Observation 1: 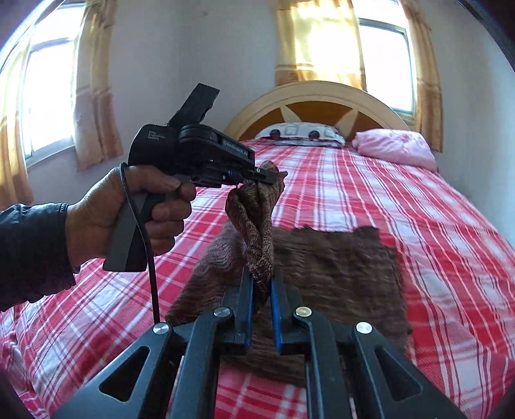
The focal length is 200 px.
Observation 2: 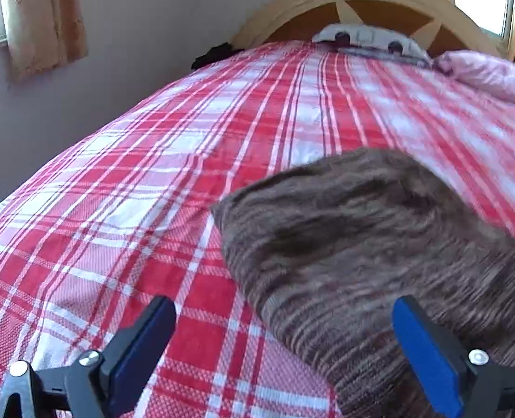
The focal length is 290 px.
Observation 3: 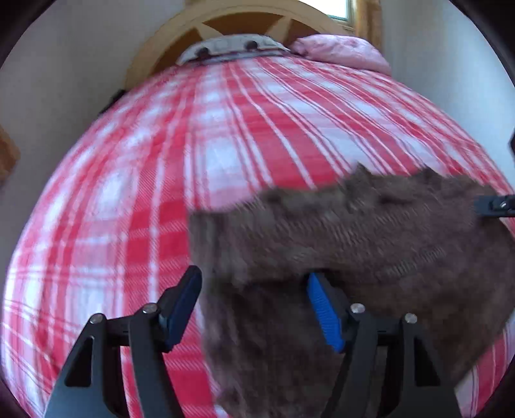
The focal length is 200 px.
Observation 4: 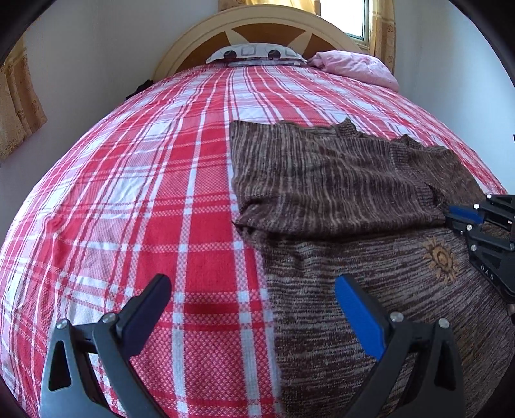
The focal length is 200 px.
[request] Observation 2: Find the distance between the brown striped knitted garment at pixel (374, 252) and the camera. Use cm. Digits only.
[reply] 16.9
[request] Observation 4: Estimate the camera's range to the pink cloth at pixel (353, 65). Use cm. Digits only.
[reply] 80.4
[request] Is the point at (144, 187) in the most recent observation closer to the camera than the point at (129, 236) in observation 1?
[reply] No
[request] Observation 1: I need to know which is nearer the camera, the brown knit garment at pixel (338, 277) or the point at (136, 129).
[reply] brown knit garment at pixel (338, 277)
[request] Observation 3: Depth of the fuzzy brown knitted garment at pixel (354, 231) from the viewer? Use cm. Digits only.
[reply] 13.0
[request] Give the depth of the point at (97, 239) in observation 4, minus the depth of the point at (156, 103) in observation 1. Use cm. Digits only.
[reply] -132.1
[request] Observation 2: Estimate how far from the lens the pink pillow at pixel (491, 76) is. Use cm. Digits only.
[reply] 93.2
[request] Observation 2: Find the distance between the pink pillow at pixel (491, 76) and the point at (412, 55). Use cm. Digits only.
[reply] 42.8
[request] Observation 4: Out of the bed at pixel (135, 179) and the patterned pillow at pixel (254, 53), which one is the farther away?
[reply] patterned pillow
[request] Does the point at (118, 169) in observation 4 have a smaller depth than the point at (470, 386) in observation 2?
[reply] No
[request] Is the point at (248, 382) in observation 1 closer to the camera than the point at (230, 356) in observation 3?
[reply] No
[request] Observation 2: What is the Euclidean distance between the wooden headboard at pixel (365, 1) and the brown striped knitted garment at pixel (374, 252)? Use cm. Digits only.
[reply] 174.3
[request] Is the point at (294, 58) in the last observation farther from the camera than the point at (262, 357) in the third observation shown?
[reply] Yes
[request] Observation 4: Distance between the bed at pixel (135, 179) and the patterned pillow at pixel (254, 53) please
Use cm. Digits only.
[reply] 119.5
